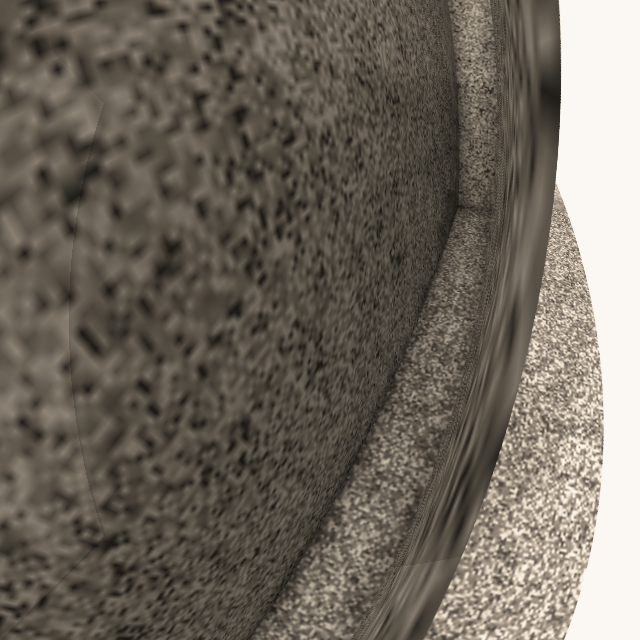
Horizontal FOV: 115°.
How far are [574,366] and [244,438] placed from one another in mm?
521

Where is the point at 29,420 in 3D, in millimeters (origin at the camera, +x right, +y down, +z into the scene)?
(-86, 30, 63)

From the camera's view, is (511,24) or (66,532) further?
(66,532)

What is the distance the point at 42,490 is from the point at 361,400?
0.31 m

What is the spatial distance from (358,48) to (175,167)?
18.3 cm

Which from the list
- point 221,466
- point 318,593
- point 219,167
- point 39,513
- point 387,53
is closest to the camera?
point 39,513

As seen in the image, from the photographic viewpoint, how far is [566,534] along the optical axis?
24.6 cm

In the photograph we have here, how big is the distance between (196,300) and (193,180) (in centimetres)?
4.6

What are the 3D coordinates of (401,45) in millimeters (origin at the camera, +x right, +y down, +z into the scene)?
(85, -288, 241)

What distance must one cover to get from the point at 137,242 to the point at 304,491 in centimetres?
25.3

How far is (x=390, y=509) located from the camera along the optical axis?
337mm

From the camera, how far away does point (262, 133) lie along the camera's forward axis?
125 mm

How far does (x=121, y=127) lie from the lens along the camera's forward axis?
71mm

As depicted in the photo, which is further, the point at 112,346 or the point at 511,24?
the point at 112,346

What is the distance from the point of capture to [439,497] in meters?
0.05

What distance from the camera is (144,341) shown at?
0.327ft

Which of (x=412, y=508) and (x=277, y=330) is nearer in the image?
(x=277, y=330)

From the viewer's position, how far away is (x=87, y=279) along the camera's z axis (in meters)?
0.08

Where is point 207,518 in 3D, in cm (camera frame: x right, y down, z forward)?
(-6.2, 11.0, 14.6)

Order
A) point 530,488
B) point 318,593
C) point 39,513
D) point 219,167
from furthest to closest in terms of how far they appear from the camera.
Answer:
point 530,488 > point 318,593 > point 219,167 > point 39,513

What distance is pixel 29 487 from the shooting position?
0.06 meters

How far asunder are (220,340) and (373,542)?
327 millimetres

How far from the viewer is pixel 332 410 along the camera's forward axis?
0.896 ft
